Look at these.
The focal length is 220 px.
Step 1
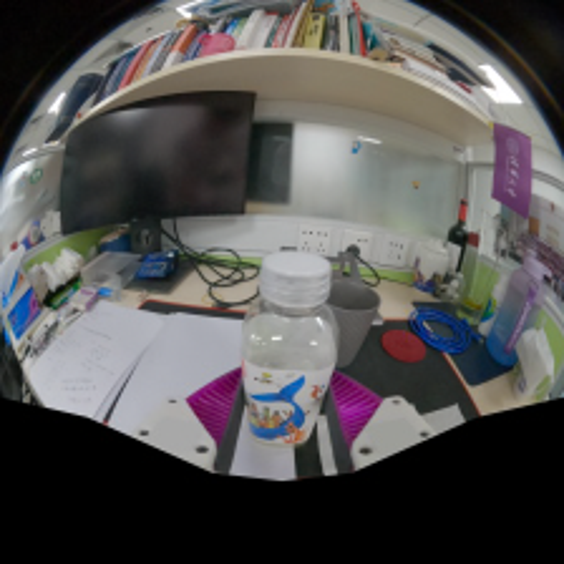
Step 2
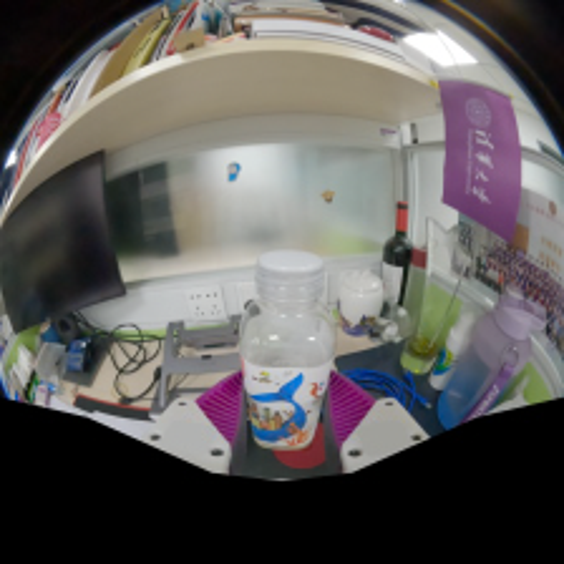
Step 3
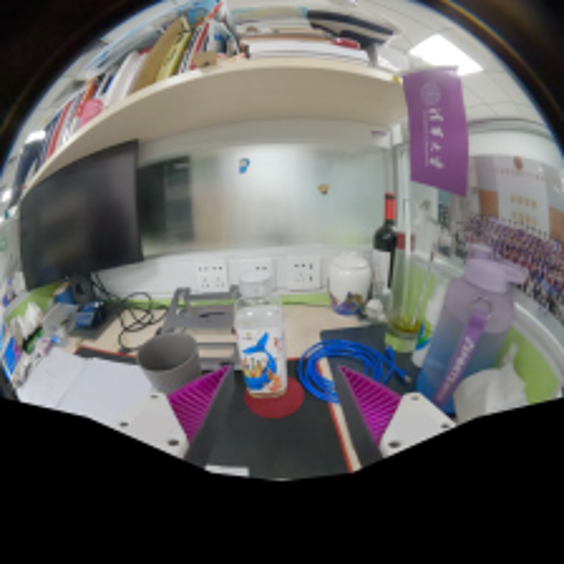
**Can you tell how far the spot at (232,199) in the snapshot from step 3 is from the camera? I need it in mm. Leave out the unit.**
508

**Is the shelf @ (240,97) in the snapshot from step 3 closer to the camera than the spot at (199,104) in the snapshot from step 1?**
yes

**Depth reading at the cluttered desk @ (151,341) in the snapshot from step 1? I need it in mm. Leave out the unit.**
288

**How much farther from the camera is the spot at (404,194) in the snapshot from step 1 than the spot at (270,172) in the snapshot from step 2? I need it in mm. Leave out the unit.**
113

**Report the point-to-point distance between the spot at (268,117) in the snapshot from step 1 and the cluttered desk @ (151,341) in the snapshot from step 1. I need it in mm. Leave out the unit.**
564

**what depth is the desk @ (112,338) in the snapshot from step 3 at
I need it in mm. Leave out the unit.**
404

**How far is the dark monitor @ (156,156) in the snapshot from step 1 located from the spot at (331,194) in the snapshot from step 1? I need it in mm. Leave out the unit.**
450

